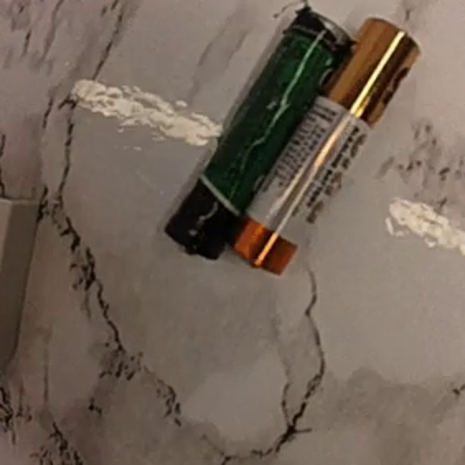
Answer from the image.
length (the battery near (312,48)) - 1.6 inches
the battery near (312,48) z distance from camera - 3.2 inches
